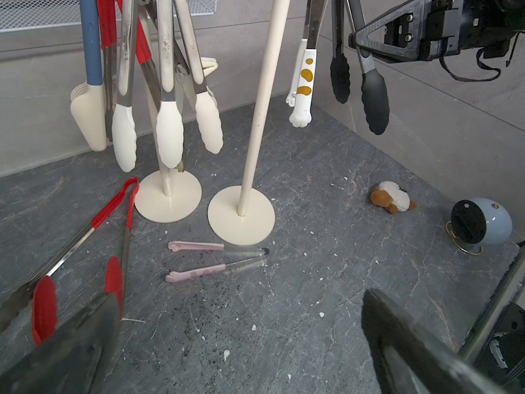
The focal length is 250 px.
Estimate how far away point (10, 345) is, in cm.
34.2
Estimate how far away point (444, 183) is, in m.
0.67
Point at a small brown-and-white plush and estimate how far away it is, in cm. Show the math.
Location: (388, 197)
Endpoints: (374, 187), (413, 209)
Span in the image = √((413 − 374)² + (209 − 187)²) = 45 px
Physical span ≈ 10.1 cm
Depth = focal length × physical span / span in the image = 250 × 10.1 / 45 = 56.1 cm
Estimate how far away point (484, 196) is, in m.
0.61
